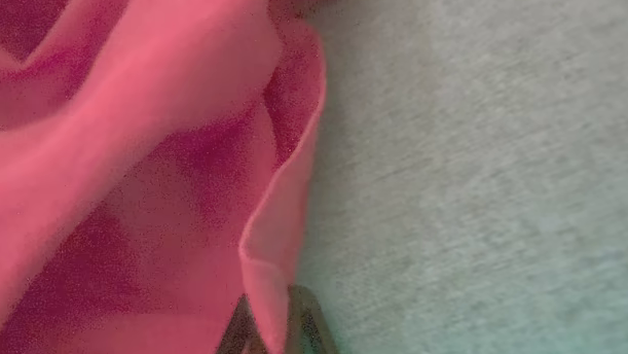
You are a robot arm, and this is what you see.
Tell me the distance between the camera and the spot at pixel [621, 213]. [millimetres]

Around 92 mm

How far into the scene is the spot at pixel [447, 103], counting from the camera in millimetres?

Around 123 mm

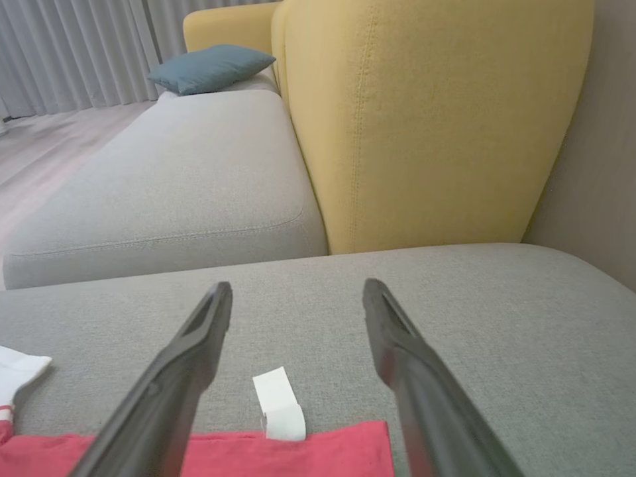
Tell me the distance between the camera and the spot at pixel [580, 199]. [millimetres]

Around 464 mm

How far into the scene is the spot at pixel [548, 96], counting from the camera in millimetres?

Around 415 mm

